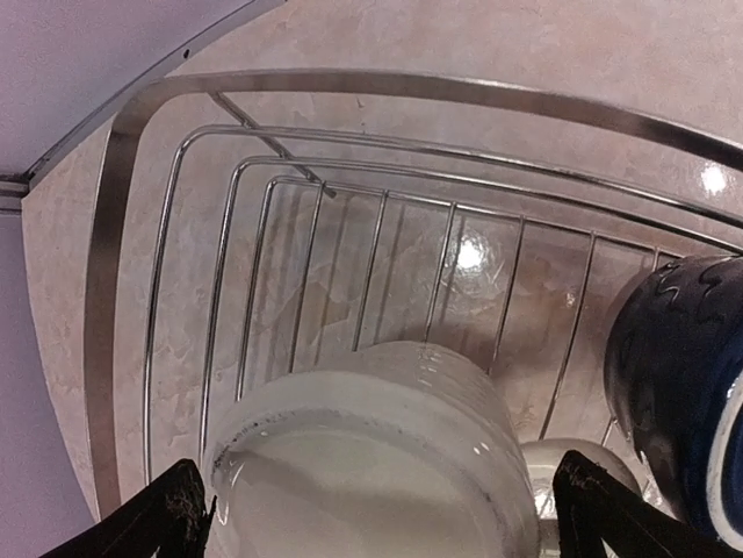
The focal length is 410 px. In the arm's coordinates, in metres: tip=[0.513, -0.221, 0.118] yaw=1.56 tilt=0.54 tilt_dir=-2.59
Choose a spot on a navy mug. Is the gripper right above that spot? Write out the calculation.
Navy mug: pixel (675, 348)
Going straight down, the gripper lands at: (377, 483)
Offset right in the picture ≈ 0.079 m
Offset up in the picture ≈ 0.030 m
Picture right, in the arm's axes = (cos(yaw), sin(yaw)) = (cos(1.56), sin(1.56)) = (0.011, 1.000)
Picture up, in the arm's axes = (-sin(yaw), cos(yaw)) = (-1.000, 0.011)
Move = offset right × picture right + offset up × picture up = 0.079 × (0.011, 1.000) + 0.030 × (-1.000, 0.011) = (-0.029, 0.079) m
Goal = tip + move = (0.513, -0.221) + (-0.029, 0.079) = (0.484, -0.142) m
Distance to move = √((-0.029)² + 0.079²) = 0.084 m
Lined up (within 0.02 m)? 0.084 ≥ 0.02, so no
